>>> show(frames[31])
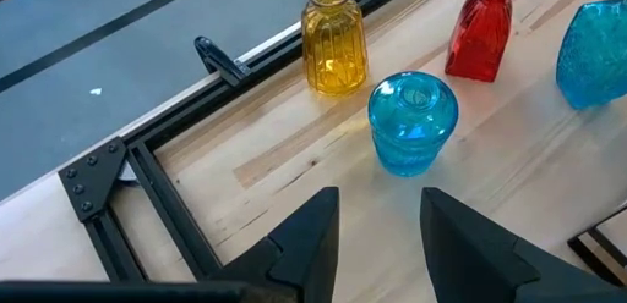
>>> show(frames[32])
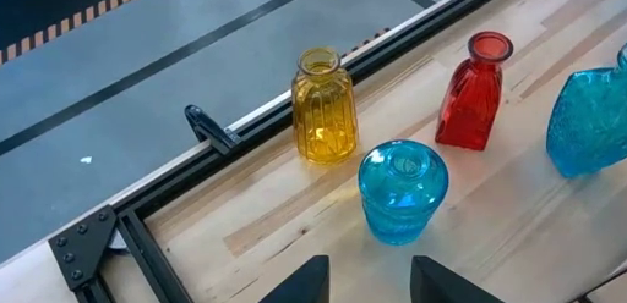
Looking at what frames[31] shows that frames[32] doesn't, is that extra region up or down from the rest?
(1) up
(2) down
2
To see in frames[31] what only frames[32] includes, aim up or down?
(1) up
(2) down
1
